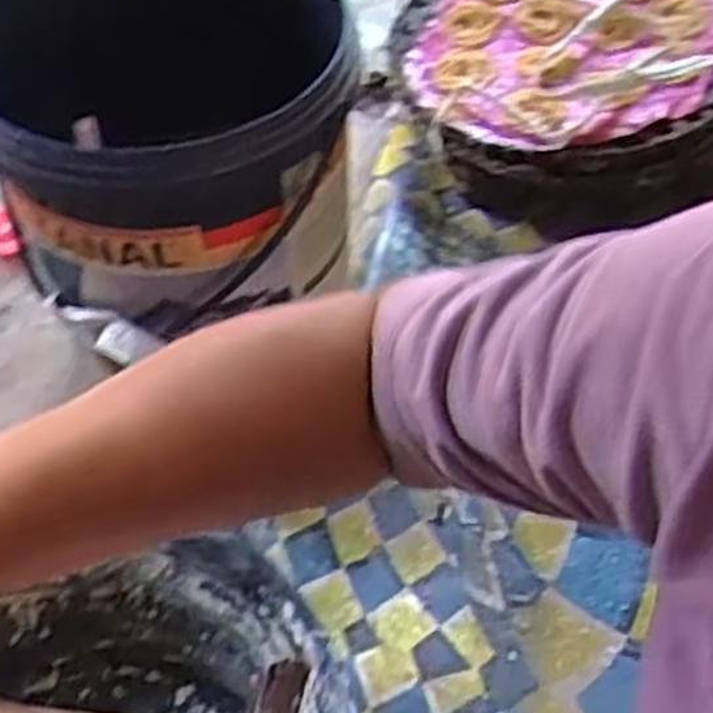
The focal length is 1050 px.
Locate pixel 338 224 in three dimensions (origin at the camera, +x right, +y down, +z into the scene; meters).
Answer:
(-0.015, -0.108, 0.863)

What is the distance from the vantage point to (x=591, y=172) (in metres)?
1.112

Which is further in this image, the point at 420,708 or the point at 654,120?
the point at 654,120

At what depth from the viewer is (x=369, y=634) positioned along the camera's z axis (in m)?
0.867

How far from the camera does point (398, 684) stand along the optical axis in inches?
32.90

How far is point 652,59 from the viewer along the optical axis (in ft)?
3.796

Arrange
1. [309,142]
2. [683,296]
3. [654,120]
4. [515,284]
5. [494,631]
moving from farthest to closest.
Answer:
[654,120], [494,631], [309,142], [515,284], [683,296]

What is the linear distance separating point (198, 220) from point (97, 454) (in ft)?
1.509

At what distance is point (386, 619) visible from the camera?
2.861 ft

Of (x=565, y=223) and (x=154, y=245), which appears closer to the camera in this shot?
(x=154, y=245)

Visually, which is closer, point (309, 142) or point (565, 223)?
point (309, 142)

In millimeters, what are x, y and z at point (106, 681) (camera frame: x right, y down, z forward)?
(-202, 262, 844)

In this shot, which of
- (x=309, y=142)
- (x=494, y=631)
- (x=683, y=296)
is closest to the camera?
(x=683, y=296)

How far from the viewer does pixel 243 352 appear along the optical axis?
1.252 ft

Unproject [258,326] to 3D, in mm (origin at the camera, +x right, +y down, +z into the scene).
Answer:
(-37, -11, 394)

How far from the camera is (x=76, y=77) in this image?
3.118 feet

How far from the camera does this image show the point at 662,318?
0.282 m

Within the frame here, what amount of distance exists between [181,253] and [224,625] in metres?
0.279

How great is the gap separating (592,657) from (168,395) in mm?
595

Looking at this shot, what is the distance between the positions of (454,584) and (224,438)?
56.2 cm

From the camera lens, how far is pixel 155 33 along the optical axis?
36.20 inches

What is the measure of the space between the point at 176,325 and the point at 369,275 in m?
0.287

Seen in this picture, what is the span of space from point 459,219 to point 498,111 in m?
0.128
